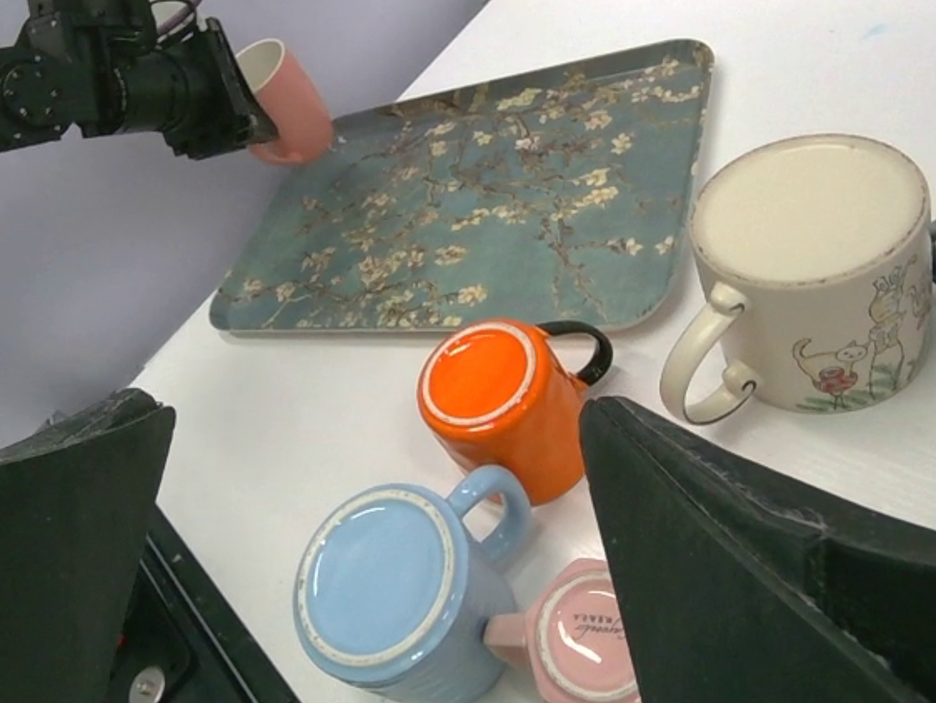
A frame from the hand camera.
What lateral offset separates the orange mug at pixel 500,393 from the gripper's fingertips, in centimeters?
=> Right: 6.6 cm
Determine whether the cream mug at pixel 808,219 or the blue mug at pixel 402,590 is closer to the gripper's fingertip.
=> The blue mug
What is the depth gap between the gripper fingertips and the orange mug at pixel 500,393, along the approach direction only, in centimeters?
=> Approx. 14.2 cm
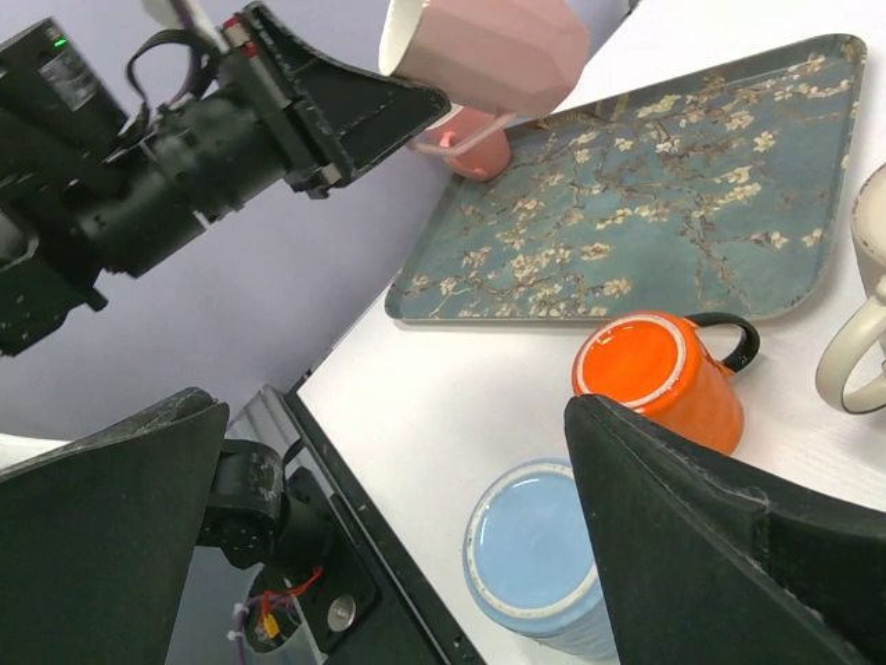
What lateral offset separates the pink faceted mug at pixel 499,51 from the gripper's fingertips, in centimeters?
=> Right: 5.5 cm
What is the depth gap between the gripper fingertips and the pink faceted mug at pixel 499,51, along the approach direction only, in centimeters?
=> Approx. 24.3 cm
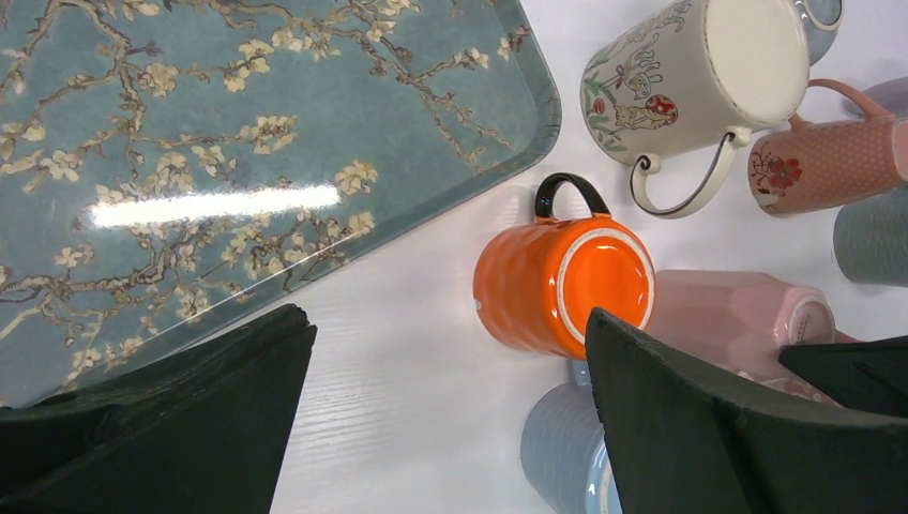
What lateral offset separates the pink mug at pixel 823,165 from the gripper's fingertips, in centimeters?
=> Right: 30.8 cm
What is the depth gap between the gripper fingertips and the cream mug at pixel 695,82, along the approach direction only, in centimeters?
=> Approx. 17.7 cm
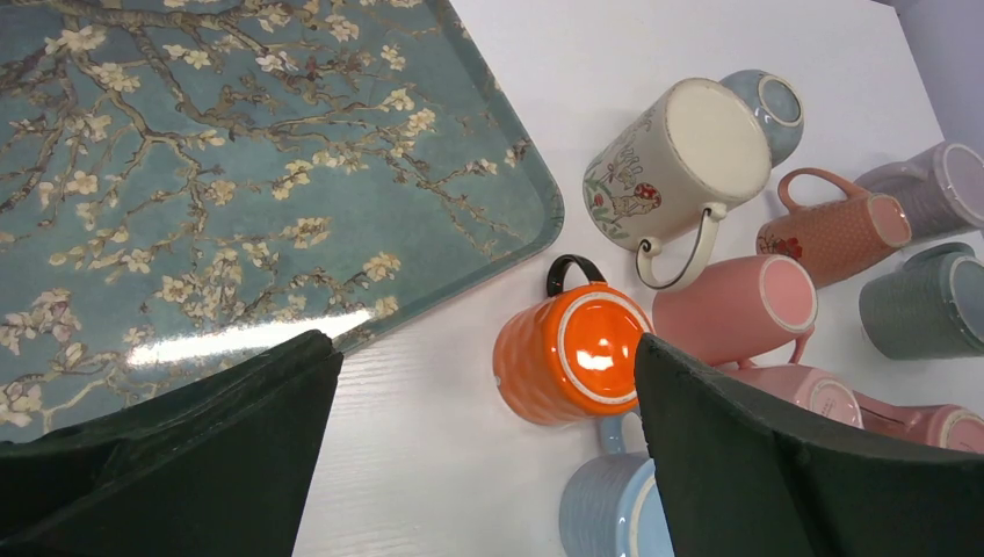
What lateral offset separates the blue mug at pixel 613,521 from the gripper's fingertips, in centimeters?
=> Right: 7.0 cm
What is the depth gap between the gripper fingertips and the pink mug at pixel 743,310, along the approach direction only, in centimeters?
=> Approx. 13.1 cm
